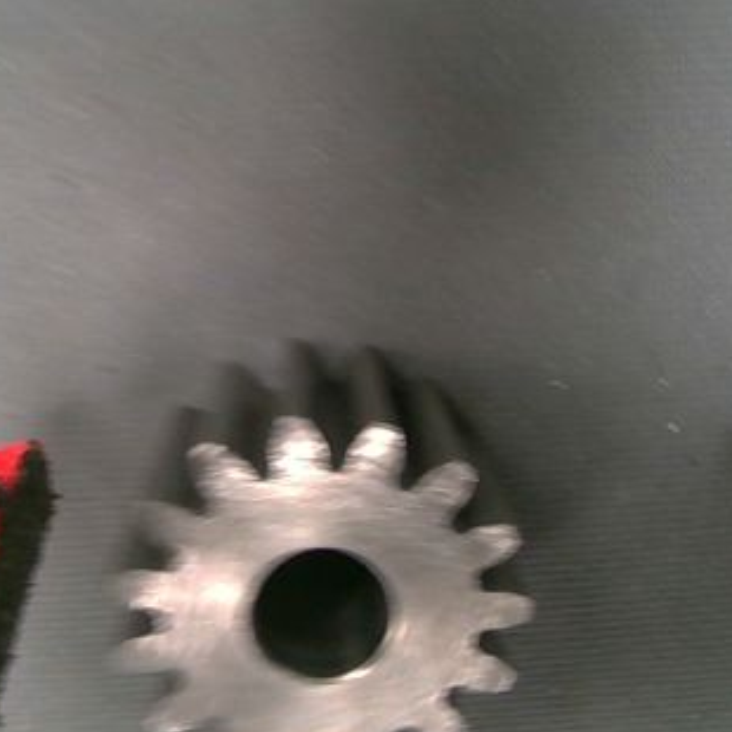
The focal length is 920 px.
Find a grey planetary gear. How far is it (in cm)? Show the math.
Pixel: (353, 511)
Edges: (125, 599), (529, 613)
Size in pixels = sqrt((529 - 125)^2 + (613 - 599)^2) = 404 px
Physical size: about 3.9 cm
Distance = focal length * physical size / size in pixels = 920 * 3.9 / 404 = 8.9 cm
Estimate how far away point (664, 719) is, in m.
0.12
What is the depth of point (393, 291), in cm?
10.6
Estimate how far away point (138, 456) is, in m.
0.11
